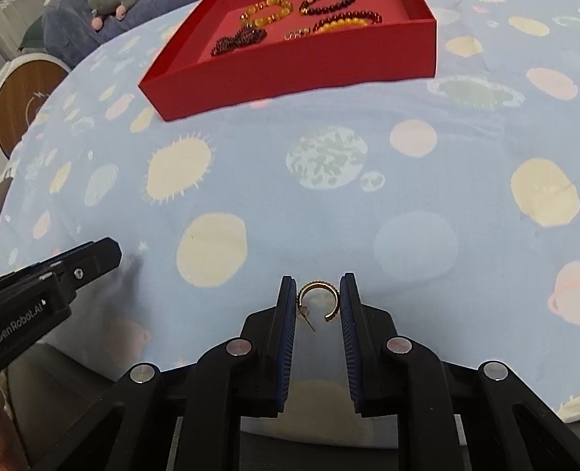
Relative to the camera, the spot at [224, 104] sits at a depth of 0.247 m.
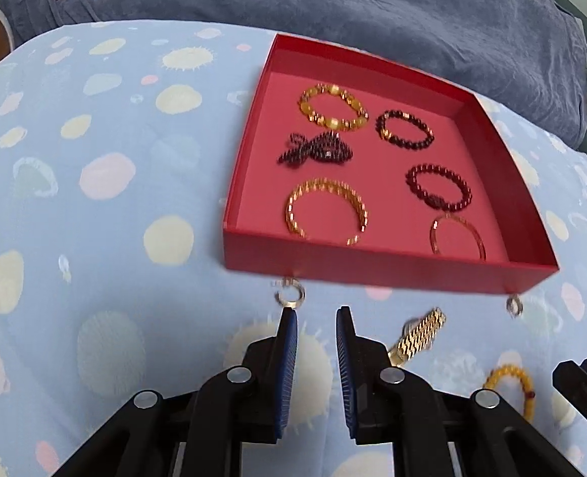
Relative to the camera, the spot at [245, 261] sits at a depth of 0.171 m.
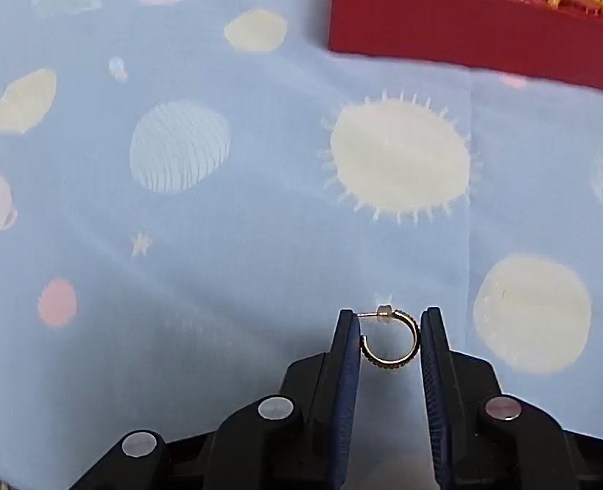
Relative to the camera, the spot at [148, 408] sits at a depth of 0.144 m.
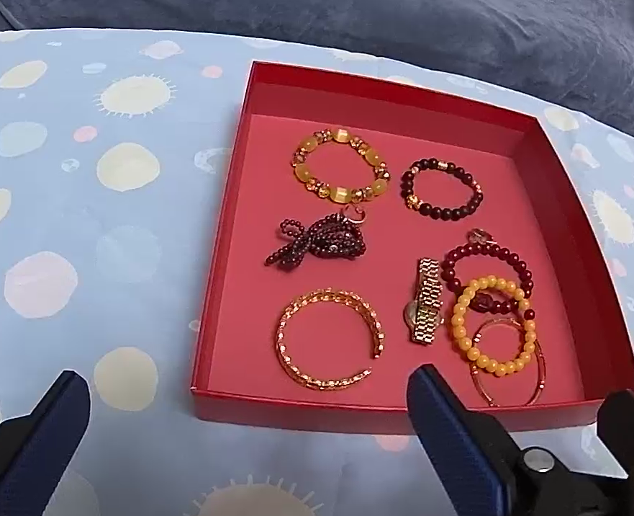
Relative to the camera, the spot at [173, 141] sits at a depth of 0.308 m.
